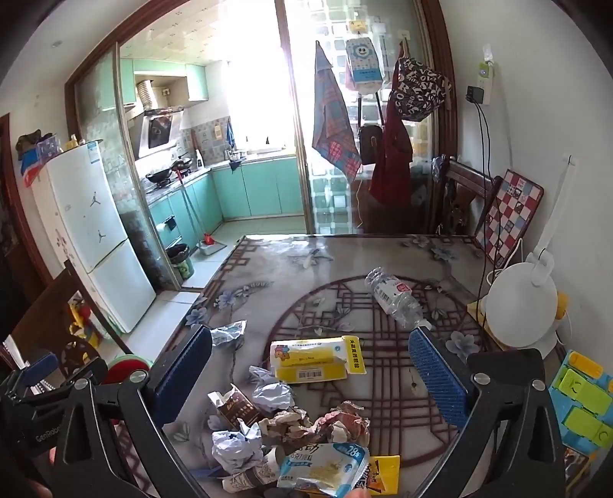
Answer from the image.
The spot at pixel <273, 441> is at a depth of 23.2 cm.
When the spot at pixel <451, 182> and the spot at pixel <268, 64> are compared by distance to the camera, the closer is the spot at pixel <451, 182>.
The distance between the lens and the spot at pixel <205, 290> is 58.8 cm.
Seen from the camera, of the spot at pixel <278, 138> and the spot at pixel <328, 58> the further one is the spot at pixel <278, 138>.
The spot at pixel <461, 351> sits 34.0 cm from the camera.
